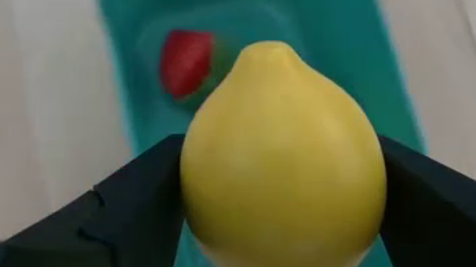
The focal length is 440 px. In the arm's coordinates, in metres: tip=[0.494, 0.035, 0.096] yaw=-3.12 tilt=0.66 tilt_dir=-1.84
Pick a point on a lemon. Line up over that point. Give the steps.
Lemon: pixel (280, 171)
Going straight down, the gripper lands at: (281, 157)
Error right in the picture ≈ -0.008 m
Error up in the picture ≈ -0.005 m
Picture right, in the arm's axes = (cos(yaw), sin(yaw)) = (cos(-3.12), sin(-3.12)) = (-1.000, -0.022)
Picture up, in the arm's axes = (-sin(yaw), cos(yaw)) = (0.022, -1.000)
Move = error right · picture right + error up · picture up = -0.008 · (-1.000, -0.022) + (-0.005) · (0.022, -1.000) = (0.008, 0.005) m
Target = tip + move = (0.494, 0.035) + (0.008, 0.005) = (0.502, 0.040) m
Length of the move = √(0.008² + 0.005²) = 0.009 m
Lined up before moving (within 0.02 m)? 0.009 < 0.02, so yes
